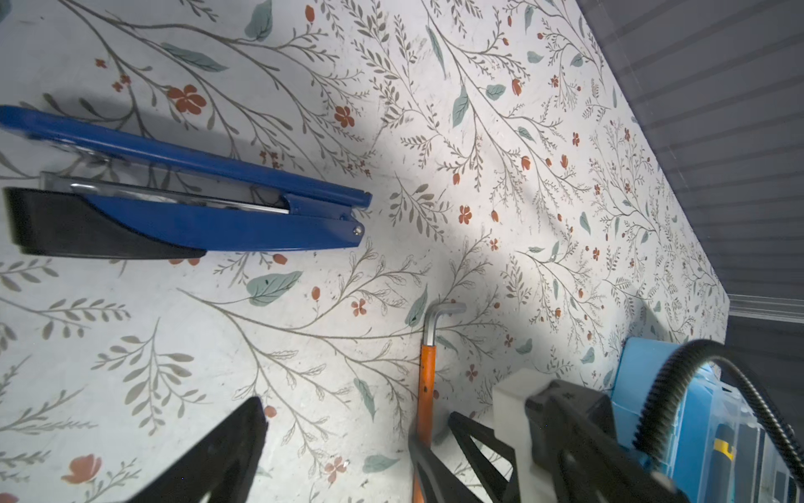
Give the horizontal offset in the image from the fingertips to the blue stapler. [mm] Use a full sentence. Laterally, the blue stapler lies away from the gripper tips by 126 millimeters to the left.
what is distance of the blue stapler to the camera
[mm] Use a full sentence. Measured from the camera, the blue stapler is 117 millimeters away.
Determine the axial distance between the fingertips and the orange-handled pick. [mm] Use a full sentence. Only counting the approach direction, the orange-handled pick is forward of the fingertip plane by 138 millimeters.
